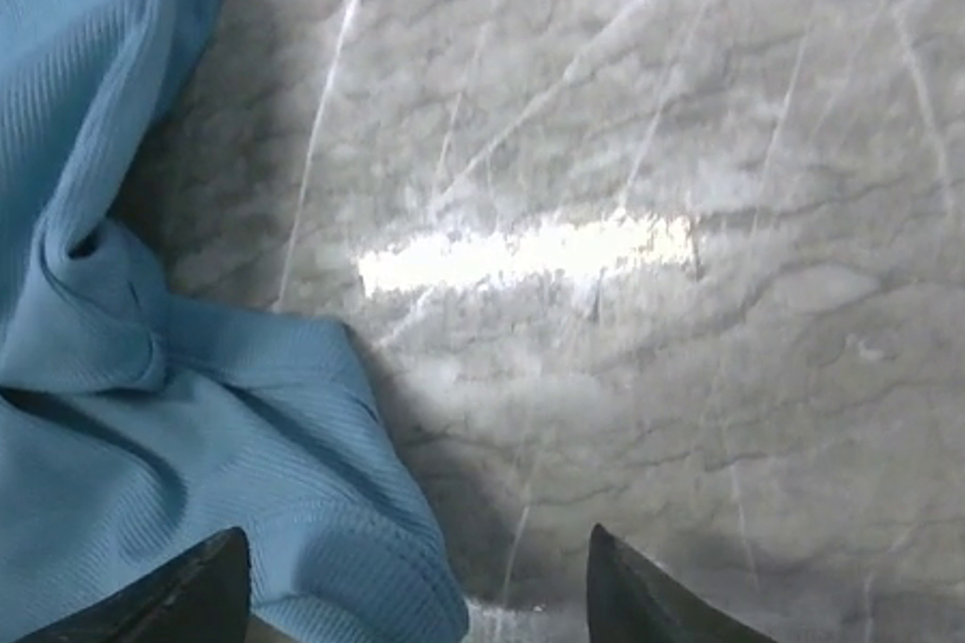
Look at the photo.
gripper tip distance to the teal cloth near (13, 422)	11.2 centimetres
